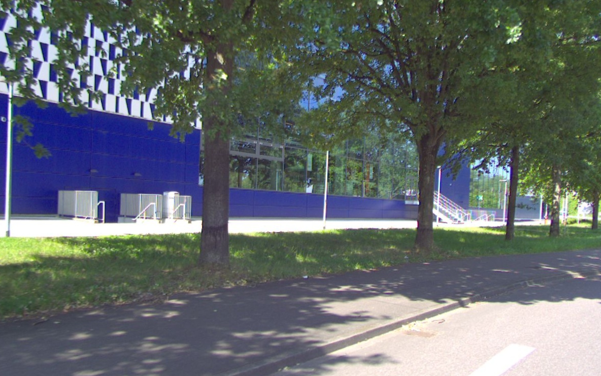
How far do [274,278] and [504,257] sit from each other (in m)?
9.71

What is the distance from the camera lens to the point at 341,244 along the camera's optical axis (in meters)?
18.6

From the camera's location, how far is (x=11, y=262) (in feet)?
30.2

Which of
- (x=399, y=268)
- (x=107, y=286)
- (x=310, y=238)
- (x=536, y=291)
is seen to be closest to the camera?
(x=107, y=286)

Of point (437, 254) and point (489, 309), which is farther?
point (437, 254)

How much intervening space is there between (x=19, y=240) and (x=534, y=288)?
39.4ft

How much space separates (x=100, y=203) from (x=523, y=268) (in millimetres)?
17339

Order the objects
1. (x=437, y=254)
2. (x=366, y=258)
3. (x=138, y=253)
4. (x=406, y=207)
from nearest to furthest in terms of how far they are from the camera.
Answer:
(x=138, y=253) < (x=366, y=258) < (x=437, y=254) < (x=406, y=207)

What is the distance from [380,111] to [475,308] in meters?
11.6

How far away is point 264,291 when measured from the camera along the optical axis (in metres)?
8.53

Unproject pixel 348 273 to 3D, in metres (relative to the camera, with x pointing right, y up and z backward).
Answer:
(1.07, -1.86, -11.54)

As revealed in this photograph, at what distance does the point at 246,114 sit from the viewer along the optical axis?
9078 millimetres

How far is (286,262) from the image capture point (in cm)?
1247

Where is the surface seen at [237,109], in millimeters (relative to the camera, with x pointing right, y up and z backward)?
(-1150, 1362, -9145)

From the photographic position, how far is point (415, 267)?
13530mm

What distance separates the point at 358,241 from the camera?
20.3 meters

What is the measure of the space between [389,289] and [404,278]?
6.23ft

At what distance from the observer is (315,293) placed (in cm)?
858

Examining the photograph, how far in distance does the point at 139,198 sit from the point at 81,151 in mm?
3296

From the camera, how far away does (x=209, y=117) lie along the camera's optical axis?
31.0 ft

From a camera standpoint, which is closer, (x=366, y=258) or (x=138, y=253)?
(x=138, y=253)

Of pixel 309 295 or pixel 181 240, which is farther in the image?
pixel 181 240

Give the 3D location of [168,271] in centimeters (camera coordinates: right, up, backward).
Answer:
(-245, -149, -911)
